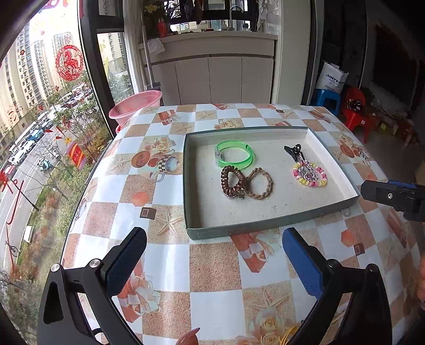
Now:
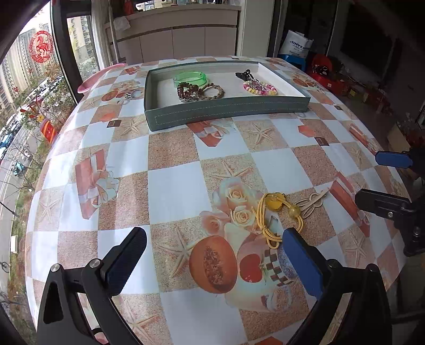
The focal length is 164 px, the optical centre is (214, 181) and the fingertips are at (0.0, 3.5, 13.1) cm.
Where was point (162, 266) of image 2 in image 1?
out of view
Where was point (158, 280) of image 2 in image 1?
out of view
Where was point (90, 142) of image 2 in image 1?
[121, 231]
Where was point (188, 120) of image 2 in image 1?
[233, 232]
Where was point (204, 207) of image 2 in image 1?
[239, 332]
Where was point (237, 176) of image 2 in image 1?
[274, 306]
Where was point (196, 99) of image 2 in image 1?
[242, 197]
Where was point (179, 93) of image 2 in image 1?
[224, 186]
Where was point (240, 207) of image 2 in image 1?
[269, 333]
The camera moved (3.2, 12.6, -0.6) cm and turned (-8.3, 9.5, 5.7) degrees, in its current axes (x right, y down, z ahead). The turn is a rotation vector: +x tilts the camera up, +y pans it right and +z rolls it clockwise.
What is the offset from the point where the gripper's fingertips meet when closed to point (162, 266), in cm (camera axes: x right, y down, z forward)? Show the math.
Same point in image 1: out of view, so can't triangulate
Depth ~ 12.7 cm
Right of the camera ~ -4.6 cm
Down from the camera ~ 7.5 cm
Offset = (right, down, depth) - fingertips = (-4.6, 7.5, 12.7) - (0.0, 3.5, 13.1) = (-4.6, 4.0, -0.4) cm
If I closed now, would that point be between the fingertips? no
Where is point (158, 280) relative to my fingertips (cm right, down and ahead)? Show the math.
Same point in image 1: out of view, so can't triangulate
Depth ~ 11.9 cm
Right of the camera ~ -4.9 cm
Down from the camera ~ 8.7 cm
Offset = (right, down, depth) - fingertips = (-4.9, 8.7, 11.9) - (0.0, 3.5, 13.1) = (-4.9, 5.2, -1.2) cm
If I closed now, would that point be between the fingertips? no
